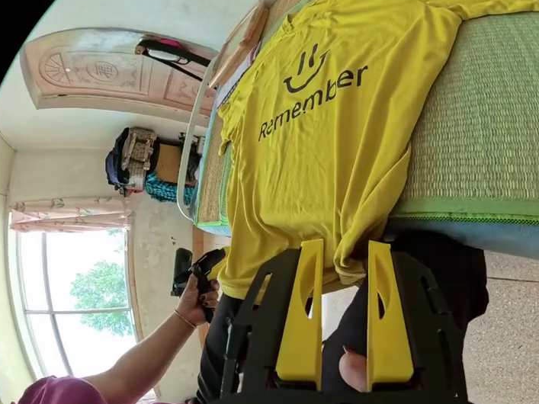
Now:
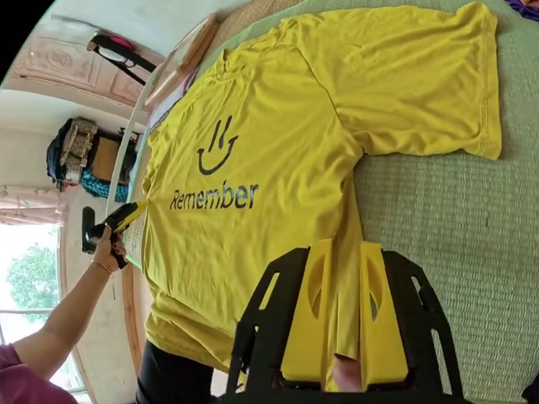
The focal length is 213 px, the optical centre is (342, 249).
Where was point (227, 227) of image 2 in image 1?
[332, 112]
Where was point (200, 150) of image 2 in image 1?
[287, 79]
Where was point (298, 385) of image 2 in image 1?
on the gripper
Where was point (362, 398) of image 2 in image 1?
on the gripper
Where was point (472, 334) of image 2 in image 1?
out of view
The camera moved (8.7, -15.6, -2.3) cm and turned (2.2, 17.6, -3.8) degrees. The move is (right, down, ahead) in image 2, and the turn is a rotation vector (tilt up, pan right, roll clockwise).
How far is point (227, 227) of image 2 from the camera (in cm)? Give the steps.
Match in image 1: (332, 112)
Lens distortion: too large to triangulate
Depth by eye ≈ 28.8 cm
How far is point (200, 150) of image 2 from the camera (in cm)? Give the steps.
Match in image 1: (287, 79)
Lens distortion: too large to triangulate
Depth by eye ≈ 34.9 cm
